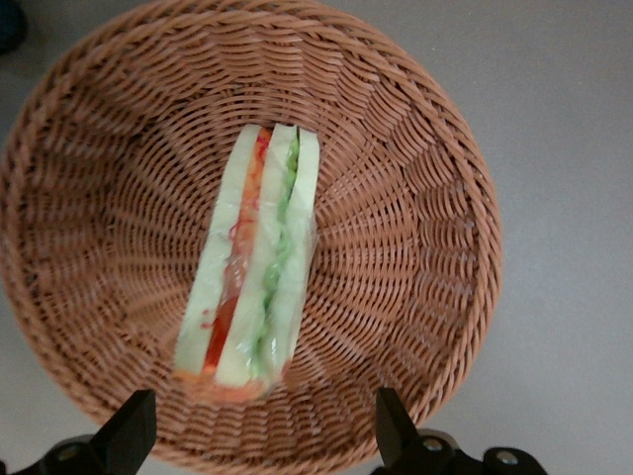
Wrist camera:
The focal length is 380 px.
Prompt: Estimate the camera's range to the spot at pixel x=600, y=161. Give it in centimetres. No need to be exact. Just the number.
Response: 25

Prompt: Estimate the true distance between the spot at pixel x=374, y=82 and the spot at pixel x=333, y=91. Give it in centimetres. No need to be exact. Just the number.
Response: 3

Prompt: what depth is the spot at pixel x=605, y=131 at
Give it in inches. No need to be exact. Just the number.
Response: 10

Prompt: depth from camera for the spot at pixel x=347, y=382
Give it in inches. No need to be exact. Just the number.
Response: 11

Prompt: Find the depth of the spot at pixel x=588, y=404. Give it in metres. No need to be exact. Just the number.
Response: 0.29

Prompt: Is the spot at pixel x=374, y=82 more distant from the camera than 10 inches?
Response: No

